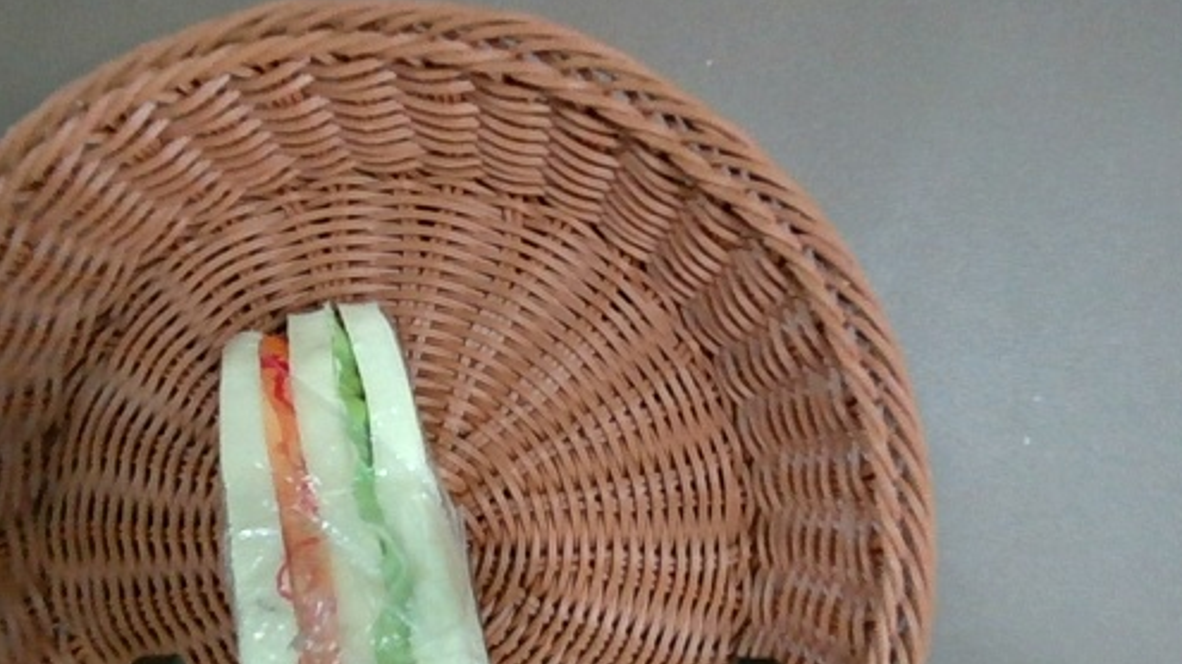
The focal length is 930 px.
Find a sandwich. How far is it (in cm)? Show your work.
Location: (349, 619)
Opposite edges: (237, 635), (476, 609)
Size in the image = √((476 − 237)² + (635 − 609)²) = 240 px
Physical size ≈ 5.2 cm
Depth = focal length × physical size / size in the image = 930 × 5.2 / 240 = 20.1 cm
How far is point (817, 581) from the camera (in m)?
0.26
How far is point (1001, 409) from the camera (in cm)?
30.0
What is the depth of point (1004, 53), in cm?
29.1
